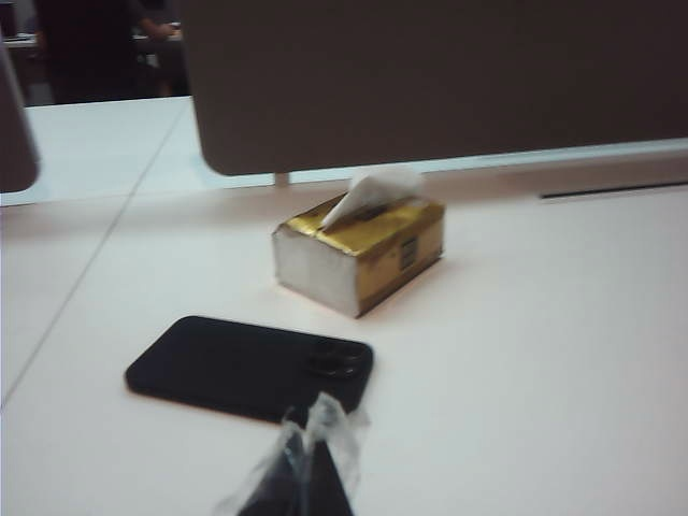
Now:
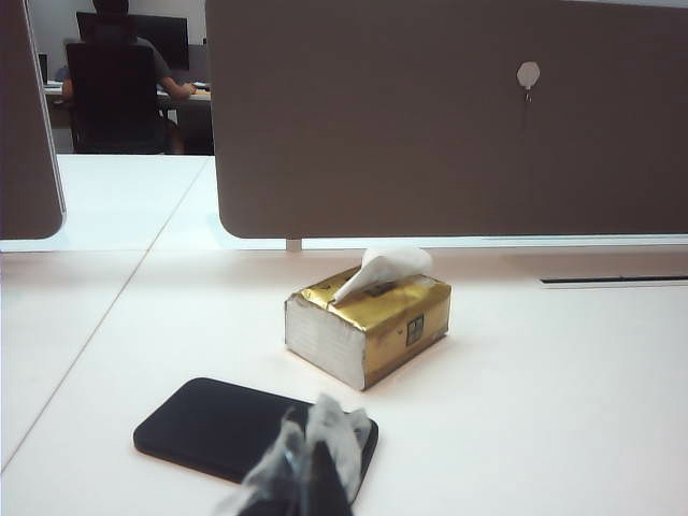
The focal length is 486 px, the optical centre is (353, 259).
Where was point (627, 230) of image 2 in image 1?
[628, 138]
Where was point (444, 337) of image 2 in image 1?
[439, 259]
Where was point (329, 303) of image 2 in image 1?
[318, 231]
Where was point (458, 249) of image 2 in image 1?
[453, 172]
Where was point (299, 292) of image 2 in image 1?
[286, 223]
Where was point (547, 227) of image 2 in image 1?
[545, 141]
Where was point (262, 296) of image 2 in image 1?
[251, 232]
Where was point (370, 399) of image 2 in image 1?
[364, 325]
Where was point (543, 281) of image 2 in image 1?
[542, 196]
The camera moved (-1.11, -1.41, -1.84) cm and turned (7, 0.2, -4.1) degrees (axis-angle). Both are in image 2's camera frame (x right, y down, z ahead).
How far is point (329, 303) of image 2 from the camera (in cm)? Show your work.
Same point in image 1: (318, 231)
Lens distortion: small
With the camera's turn undone = (318, 231) rotated by (-7, -0.2, 4.1) degrees = (316, 288)
Disparity in y = 288 − 303 = -15 px
Pixels from centre = 288 − 259 = 29 px
Depth = (focal length × move down − pixels from centre × move ahead) ÷ disparity = (486 × (-1.41) − 29 × (-1.84)) ÷ (-15) = (-685.26 − (-53.36)) ÷ (-15) = -631.9 ÷ (-15) = 42.1 cm
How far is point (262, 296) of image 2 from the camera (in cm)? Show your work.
Same point in image 1: (251, 232)
Lens distortion: small
With the camera's turn undone = (251, 232) rotated by (-7, -0.2, 4.1) degrees = (249, 284)
Disparity in x = 249 − 262 = -13 px
Pixels from centre = 249 − 353 = -104 px
Depth = (focal length × move right − pixels from centre × move ahead) ÷ disparity = (486 × (-1.11) − (-104) × (-1.84)) ÷ (-13) = (-539.46 − 191.36) ÷ (-13) = -730.82 ÷ (-13) = 56.2 cm
